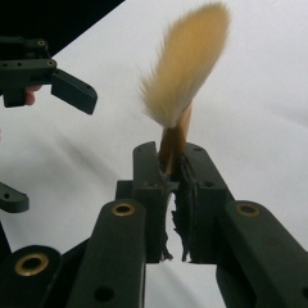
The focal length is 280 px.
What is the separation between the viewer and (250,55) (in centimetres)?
32.2

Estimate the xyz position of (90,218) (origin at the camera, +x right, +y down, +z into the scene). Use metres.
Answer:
(-0.062, 0.063, 0.269)

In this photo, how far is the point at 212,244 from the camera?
0.263ft

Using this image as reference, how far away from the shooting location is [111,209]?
0.074m

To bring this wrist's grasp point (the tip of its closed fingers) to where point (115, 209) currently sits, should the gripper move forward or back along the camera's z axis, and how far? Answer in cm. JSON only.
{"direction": "back", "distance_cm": 3.9}

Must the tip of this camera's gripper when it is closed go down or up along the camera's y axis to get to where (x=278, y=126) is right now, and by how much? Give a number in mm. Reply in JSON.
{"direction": "up", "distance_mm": 31}

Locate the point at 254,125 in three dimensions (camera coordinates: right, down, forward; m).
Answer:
(0.094, -0.027, 0.265)

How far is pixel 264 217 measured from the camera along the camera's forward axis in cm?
7.1

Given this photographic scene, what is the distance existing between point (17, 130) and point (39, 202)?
5.89 inches

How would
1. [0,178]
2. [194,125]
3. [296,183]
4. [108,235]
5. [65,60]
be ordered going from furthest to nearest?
[65,60] > [0,178] > [194,125] > [296,183] > [108,235]

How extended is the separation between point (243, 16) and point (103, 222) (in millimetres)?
384

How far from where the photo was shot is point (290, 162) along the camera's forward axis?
0.763 ft

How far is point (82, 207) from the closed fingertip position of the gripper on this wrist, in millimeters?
190

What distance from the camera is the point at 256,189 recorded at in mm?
229

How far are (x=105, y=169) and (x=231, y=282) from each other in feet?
0.786

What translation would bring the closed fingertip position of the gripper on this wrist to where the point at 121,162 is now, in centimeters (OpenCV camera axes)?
(-3.9, 0.3, 18.4)

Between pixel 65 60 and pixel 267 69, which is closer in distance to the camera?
pixel 267 69

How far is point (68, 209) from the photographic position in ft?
0.933

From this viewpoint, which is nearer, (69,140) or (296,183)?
(296,183)

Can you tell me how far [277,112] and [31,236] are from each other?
272mm

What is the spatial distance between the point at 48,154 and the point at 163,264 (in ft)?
0.681

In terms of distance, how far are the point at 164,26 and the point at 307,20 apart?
0.192m

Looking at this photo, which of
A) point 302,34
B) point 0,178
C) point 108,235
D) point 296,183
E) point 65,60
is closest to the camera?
point 108,235

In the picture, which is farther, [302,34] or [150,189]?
[302,34]

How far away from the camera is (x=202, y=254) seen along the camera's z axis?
0.080 meters

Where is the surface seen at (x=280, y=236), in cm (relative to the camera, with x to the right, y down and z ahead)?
(2.8, 1.9, 6.4)

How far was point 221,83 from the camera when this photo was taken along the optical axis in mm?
313
